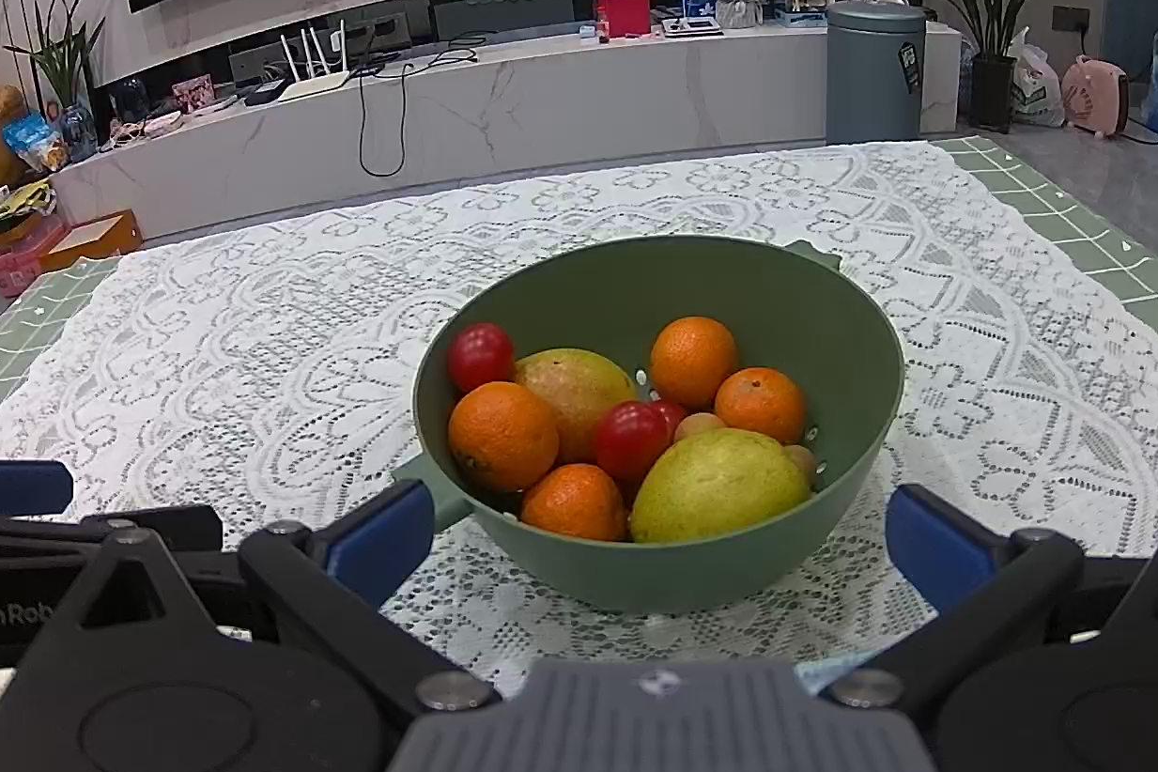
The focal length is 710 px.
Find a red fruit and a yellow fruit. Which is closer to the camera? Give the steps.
Red fruit: pixel (482, 355), depth ~ 29.0 cm
Yellow fruit: pixel (717, 483), depth ~ 24.6 cm
Comparison: 24.6 < 29.0
Answer: yellow fruit
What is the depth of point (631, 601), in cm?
23.2
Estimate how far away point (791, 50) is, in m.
1.72
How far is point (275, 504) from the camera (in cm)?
32.3
